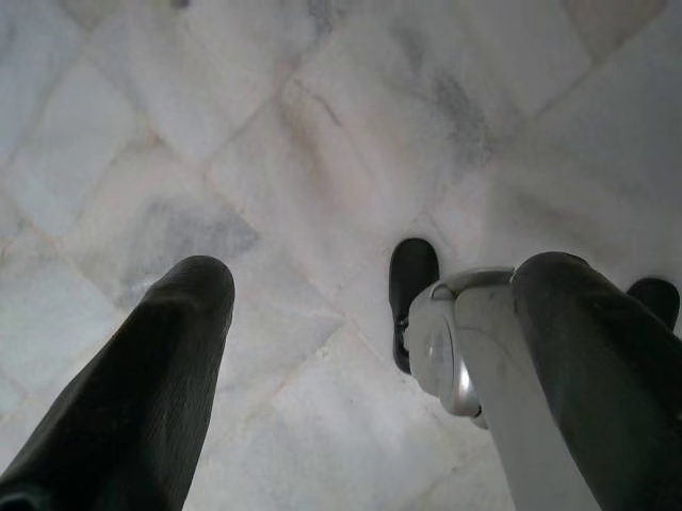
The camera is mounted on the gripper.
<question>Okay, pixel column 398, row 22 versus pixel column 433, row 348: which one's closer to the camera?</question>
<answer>Looks like pixel column 433, row 348.</answer>
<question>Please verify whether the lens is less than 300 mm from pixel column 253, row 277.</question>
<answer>No.</answer>
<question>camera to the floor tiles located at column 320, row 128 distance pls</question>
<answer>The depth is 580 mm.</answer>
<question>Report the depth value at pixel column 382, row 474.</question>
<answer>613 mm, roughly.</answer>
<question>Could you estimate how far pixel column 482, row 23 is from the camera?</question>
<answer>Somewhere near 548 mm.</answer>
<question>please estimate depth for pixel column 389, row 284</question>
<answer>Estimated at 584 mm.</answer>
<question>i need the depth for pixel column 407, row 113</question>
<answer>Roughly 568 mm.</answer>
